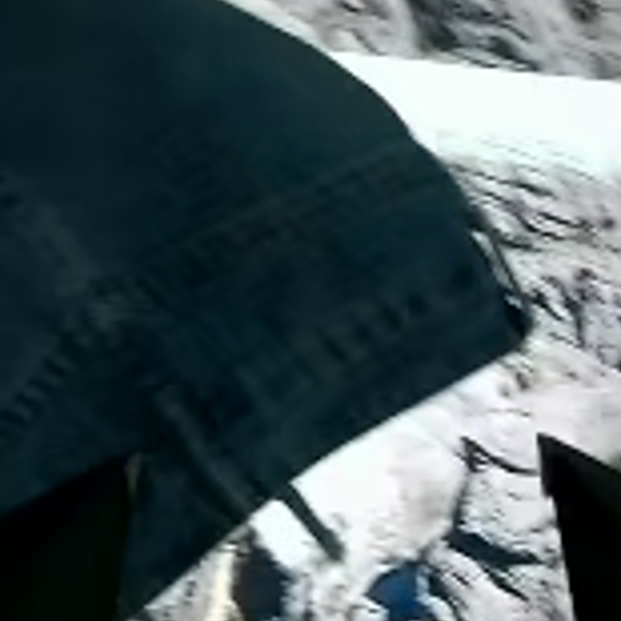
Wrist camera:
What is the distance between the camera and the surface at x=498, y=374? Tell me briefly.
The surface at x=498, y=374 sits about 17 in away.
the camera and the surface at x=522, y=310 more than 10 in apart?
Yes
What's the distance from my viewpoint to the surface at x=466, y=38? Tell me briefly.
Maybe 17 in.
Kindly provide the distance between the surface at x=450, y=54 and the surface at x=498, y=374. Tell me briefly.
Looks like 6 in.
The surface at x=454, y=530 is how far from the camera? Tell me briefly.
Maybe 16 in.
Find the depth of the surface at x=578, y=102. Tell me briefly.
I'd estimate 17 in.
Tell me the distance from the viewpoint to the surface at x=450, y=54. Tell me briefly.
17 in from the camera.
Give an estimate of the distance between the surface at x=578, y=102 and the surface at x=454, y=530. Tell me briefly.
8 in or so.
